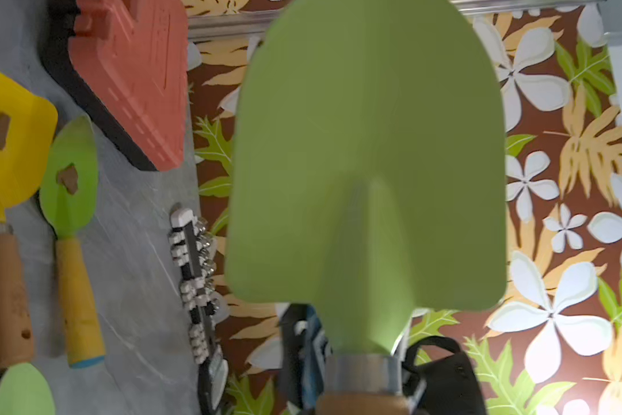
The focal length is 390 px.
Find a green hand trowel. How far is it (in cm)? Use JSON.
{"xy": [68, 188], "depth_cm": 35.2}
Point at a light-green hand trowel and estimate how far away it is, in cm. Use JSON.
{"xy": [367, 202], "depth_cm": 9.7}
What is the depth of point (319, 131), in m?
0.102
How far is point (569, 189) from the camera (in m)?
0.856
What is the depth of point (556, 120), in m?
0.869
